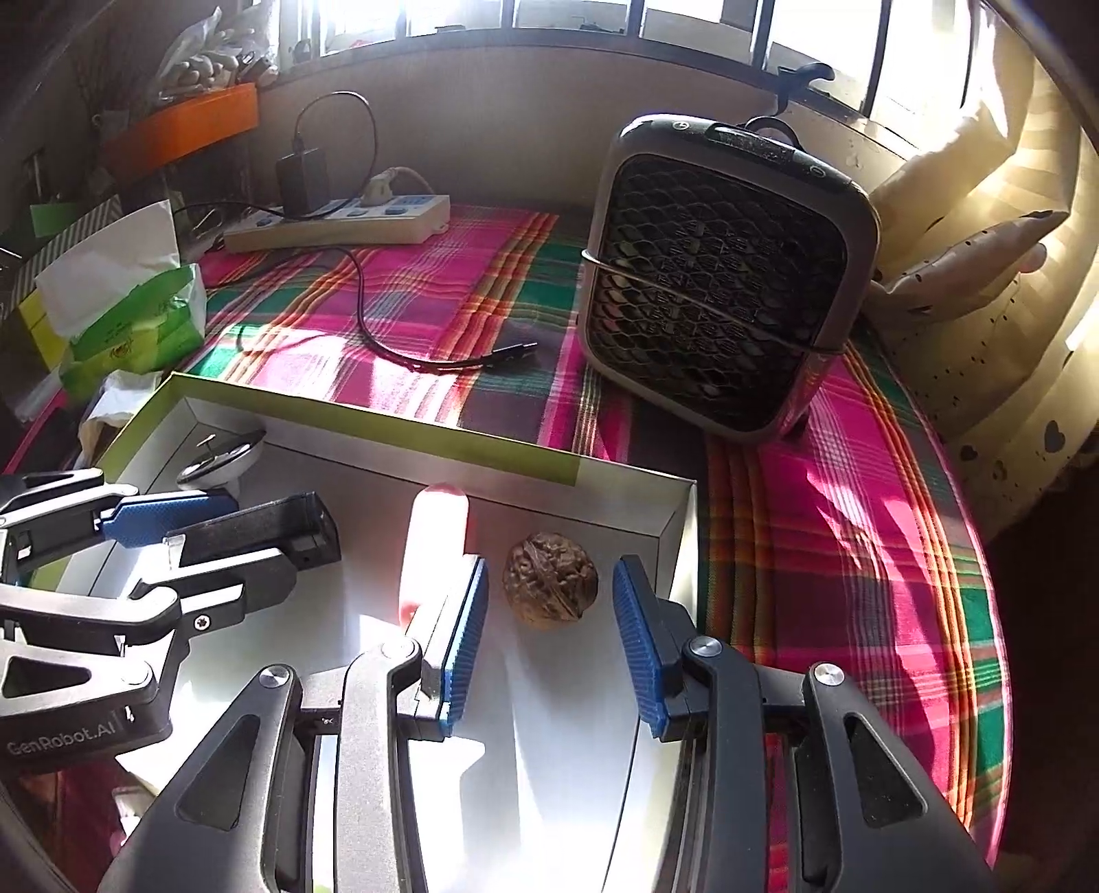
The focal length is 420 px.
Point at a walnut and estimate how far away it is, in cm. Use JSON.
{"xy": [551, 581], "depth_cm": 11.7}
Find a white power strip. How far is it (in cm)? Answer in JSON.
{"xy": [410, 218], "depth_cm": 29.8}
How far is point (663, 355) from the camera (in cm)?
17.3
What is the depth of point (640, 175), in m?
0.130
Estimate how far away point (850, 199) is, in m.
0.095
